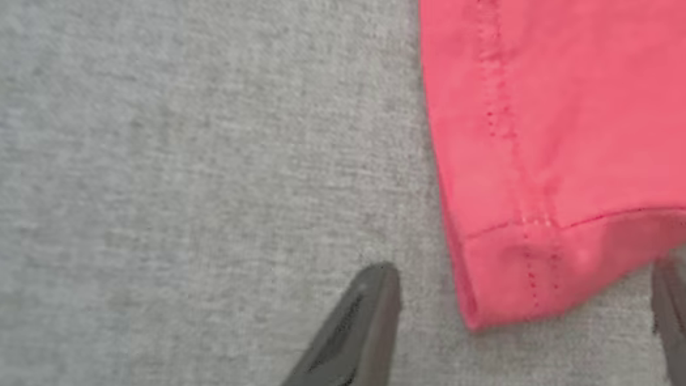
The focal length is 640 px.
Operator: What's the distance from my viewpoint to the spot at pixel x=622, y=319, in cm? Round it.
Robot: About 12 cm
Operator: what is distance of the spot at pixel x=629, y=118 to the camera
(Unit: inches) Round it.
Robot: About 5 in
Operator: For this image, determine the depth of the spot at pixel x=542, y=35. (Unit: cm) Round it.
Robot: About 13 cm
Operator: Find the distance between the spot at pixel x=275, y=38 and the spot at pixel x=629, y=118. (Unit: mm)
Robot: About 74 mm
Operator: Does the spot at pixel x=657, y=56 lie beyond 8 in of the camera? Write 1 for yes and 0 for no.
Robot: 0
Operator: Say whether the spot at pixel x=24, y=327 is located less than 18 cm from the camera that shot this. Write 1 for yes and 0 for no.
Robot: 1
